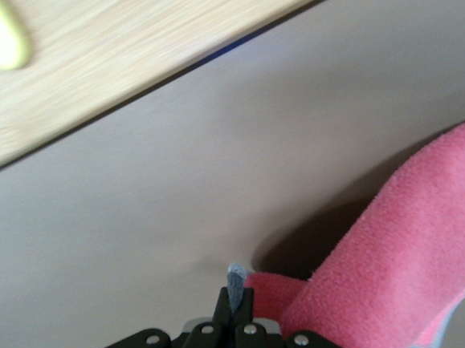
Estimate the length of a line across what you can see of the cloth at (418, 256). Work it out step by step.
True span ≈ 6.4 cm
Edges: (375, 197), (455, 306)
Span in the image = √((455 − 375)² + (306 − 197)²) = 135 px
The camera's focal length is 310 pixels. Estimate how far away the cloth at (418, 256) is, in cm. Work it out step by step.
Depth = focal length × true span ÷ span in the image = 310 × 6.4 ÷ 135 = 14.7 cm
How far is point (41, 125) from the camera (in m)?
0.165
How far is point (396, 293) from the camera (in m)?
0.135
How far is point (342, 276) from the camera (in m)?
0.142
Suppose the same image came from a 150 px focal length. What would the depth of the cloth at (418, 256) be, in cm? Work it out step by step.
Depth = focal length × true span ÷ span in the image = 150 × 6.4 ÷ 135 = 7.1 cm
